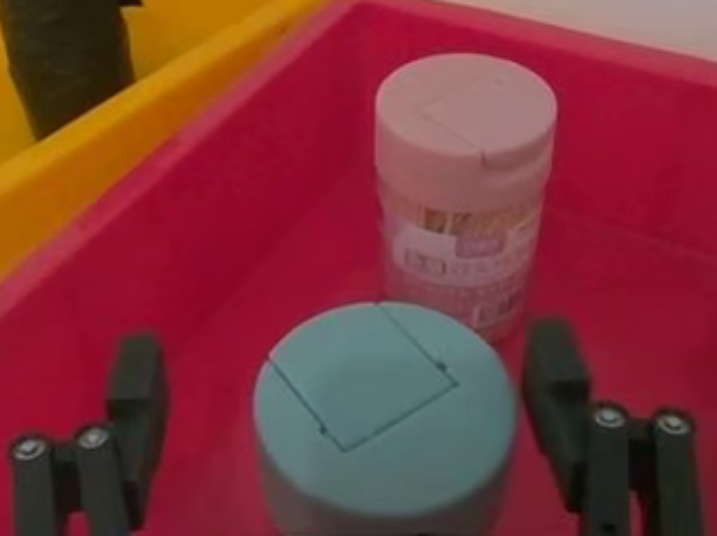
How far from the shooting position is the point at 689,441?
0.152 m

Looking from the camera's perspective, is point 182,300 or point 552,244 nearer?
point 182,300

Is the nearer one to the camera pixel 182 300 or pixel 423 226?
pixel 423 226

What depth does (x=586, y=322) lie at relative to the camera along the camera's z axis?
0.945 feet

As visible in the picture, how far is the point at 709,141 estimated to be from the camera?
27.6cm

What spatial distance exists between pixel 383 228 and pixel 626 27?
17.4cm

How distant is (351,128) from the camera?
33.1 cm

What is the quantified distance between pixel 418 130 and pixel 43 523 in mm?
134

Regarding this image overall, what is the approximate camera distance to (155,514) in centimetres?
24.3

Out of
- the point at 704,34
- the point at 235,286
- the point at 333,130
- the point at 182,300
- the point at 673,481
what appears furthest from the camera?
the point at 704,34

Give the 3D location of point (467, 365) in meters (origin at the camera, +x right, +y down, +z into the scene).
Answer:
(0.021, 0.018, 0.171)

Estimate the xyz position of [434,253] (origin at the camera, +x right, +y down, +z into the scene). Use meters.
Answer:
(0.021, -0.004, 0.247)

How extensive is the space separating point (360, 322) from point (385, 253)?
85mm

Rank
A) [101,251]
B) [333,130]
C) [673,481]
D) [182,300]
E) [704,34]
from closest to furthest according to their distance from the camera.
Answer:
[673,481] < [101,251] < [182,300] < [333,130] < [704,34]

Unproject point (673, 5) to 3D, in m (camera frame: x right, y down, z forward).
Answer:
(0.126, -0.105, 0.348)

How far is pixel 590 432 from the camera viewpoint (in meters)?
0.154

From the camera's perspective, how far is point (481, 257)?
0.246 meters

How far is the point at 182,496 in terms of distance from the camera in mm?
247

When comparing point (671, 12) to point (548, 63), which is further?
point (671, 12)

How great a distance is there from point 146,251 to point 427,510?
12.4 centimetres

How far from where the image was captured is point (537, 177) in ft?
0.772

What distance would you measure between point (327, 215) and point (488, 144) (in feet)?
0.359

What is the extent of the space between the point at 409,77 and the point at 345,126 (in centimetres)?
8.2
